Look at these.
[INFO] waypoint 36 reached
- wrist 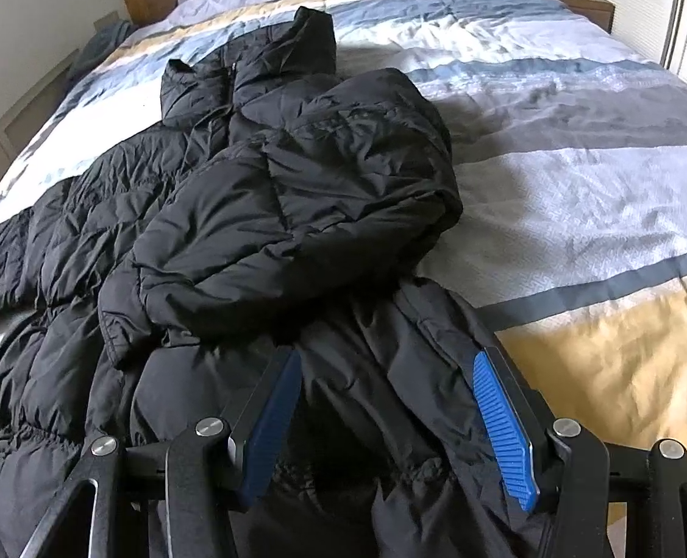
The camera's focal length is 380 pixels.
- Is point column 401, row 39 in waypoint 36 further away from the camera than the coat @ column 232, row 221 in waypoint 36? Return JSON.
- {"value": true}
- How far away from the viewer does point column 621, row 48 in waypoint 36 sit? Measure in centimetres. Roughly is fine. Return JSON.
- {"value_cm": 54}
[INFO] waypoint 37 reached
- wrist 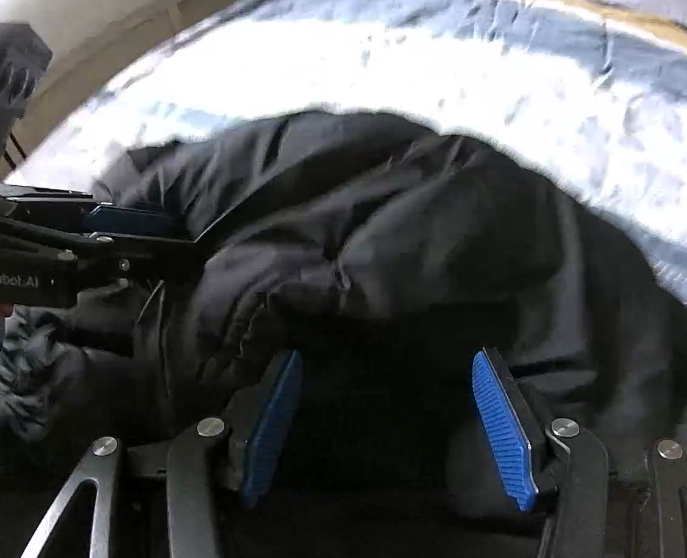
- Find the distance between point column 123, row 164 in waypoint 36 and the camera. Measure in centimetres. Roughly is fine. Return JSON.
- {"value_cm": 47}
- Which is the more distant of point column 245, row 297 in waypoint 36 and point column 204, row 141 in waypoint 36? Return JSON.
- {"value": "point column 204, row 141 in waypoint 36"}
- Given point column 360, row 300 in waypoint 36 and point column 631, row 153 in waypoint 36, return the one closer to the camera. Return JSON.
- {"value": "point column 360, row 300 in waypoint 36"}
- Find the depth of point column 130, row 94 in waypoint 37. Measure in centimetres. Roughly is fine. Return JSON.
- {"value_cm": 64}
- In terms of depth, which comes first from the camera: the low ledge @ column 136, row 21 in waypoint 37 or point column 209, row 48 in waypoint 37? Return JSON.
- {"value": "point column 209, row 48 in waypoint 37"}
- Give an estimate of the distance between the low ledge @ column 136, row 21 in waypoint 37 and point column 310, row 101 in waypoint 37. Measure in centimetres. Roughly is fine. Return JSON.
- {"value_cm": 124}
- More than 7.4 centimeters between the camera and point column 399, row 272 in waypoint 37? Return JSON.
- {"value": true}
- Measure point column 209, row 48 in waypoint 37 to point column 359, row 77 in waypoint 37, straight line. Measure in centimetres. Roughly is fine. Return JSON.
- {"value_cm": 45}
